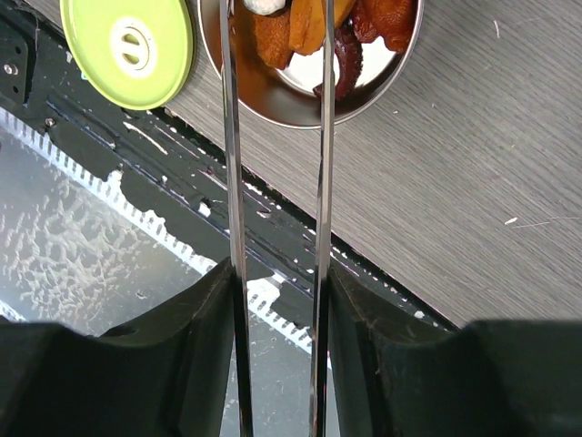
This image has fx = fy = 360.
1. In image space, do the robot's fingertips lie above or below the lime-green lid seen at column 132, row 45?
The robot's fingertips appear below the lime-green lid seen at column 132, row 45 in the image.
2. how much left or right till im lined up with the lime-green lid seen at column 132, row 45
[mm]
116 millimeters to the left, roughly.
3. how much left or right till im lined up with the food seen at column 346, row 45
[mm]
39 millimeters to the right, roughly.
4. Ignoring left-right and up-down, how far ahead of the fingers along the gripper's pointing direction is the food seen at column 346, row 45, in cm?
Approximately 13.8 centimeters.
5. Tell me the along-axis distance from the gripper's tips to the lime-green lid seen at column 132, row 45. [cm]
The lime-green lid seen at column 132, row 45: 19.7 centimeters.
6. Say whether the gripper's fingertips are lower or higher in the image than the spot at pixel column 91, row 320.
In the image, the gripper's fingertips appear higher than the spot at pixel column 91, row 320.
